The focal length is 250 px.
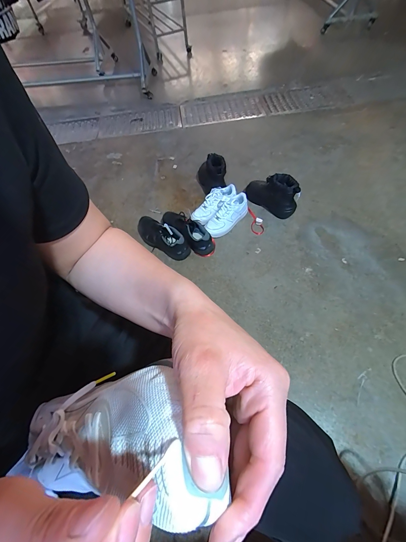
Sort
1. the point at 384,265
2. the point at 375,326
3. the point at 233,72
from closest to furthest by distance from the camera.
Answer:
1. the point at 375,326
2. the point at 384,265
3. the point at 233,72

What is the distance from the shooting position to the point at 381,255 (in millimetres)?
1093

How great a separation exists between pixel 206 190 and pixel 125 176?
48.4 cm

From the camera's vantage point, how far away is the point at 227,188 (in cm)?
123.9

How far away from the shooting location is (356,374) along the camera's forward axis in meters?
0.85

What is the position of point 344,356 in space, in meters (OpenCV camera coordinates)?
(0.493, 0.299, 0.884)

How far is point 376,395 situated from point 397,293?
16.34 inches

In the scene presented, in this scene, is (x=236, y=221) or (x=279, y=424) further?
(x=236, y=221)

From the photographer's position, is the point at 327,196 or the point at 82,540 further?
the point at 327,196

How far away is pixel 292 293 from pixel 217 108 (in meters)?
1.57

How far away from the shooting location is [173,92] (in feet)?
7.33

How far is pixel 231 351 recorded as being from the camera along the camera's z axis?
16.0cm

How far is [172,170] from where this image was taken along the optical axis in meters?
1.50

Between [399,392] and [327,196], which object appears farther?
[327,196]

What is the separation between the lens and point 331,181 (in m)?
1.38

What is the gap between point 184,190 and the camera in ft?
4.48

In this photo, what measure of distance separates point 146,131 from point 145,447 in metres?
2.00

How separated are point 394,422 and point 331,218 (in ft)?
2.81

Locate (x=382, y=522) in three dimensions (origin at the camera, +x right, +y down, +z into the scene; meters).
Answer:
(0.460, 0.643, 0.650)

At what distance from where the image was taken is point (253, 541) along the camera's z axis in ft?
2.19

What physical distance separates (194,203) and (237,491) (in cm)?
127.4

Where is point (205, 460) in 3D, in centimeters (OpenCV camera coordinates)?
(0.1, 9.0, 12.1)

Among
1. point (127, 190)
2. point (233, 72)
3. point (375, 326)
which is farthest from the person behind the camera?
point (233, 72)
